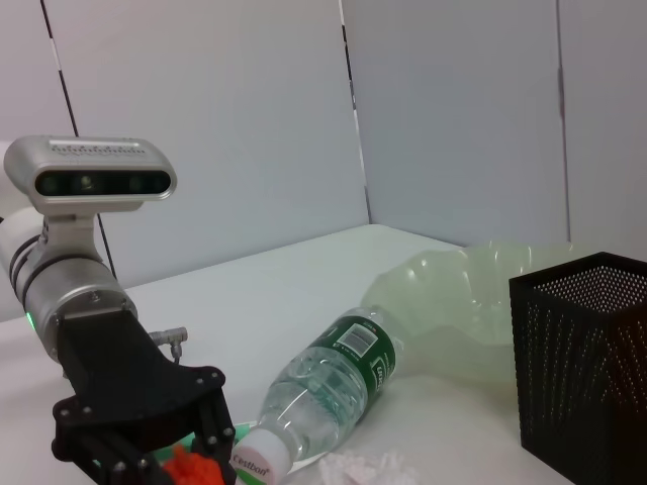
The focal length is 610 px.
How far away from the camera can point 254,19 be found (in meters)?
0.865

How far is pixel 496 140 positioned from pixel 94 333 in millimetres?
497

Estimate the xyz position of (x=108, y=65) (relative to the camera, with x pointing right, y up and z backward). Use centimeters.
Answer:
(-28.7, 23.2, -80.3)

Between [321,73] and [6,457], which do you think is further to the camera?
[321,73]

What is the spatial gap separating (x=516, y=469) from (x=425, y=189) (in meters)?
0.527

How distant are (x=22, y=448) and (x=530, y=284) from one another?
15.47 inches

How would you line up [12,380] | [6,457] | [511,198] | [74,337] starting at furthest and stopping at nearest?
[511,198]
[12,380]
[6,457]
[74,337]

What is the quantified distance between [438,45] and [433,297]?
1.105ft

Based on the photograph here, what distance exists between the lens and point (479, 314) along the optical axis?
1.861 feet

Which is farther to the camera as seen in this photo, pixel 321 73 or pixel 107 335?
pixel 321 73

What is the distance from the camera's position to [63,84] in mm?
787

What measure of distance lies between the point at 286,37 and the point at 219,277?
35.9 centimetres

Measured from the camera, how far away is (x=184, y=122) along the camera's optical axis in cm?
85.3

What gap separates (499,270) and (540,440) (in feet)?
0.796

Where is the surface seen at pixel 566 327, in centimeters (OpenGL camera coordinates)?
(12.1, -4.3, -31.6)

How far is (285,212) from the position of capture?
3.080 ft

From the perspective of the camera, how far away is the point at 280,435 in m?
0.359

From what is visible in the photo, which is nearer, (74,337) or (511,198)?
(74,337)

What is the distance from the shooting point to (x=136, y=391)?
12.72 inches

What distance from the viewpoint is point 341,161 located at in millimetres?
961

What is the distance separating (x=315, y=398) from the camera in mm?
389

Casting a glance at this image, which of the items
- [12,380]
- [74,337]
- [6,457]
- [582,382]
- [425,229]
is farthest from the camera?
[425,229]

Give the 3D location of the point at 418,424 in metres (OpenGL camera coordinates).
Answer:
(0.061, -0.125, -0.423)
